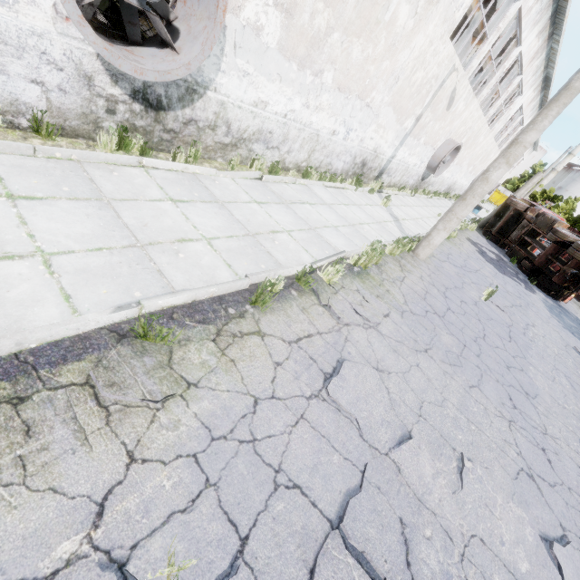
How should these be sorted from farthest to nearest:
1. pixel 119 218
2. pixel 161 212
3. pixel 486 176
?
pixel 486 176 → pixel 161 212 → pixel 119 218

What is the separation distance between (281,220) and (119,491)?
5262 millimetres

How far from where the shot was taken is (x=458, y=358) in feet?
18.2

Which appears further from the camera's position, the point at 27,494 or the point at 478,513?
the point at 478,513

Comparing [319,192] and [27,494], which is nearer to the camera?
[27,494]

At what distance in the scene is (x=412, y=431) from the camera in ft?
11.9

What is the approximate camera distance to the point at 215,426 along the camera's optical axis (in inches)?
101

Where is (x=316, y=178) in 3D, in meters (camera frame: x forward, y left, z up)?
(9.53, -0.88, 3.68)

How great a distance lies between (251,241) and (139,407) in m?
3.29

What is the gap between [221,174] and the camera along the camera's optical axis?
21.0ft

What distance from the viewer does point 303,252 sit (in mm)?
5691

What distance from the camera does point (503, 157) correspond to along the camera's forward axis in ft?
23.9

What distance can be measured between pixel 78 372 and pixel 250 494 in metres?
1.71

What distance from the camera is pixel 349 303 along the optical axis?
5.13 metres

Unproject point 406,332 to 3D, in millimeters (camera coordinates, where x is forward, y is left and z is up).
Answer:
(5348, -2147, -777)

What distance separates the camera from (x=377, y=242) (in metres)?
6.61

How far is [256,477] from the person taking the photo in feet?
7.95

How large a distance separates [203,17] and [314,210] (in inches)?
170

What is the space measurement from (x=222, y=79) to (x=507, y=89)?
2069 centimetres

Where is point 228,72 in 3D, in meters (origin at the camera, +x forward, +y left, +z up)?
(5.68, 1.20, 4.25)

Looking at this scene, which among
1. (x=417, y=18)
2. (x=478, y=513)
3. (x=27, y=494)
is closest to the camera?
(x=27, y=494)

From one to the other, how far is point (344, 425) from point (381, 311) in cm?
264

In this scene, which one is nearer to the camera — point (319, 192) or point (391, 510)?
point (391, 510)
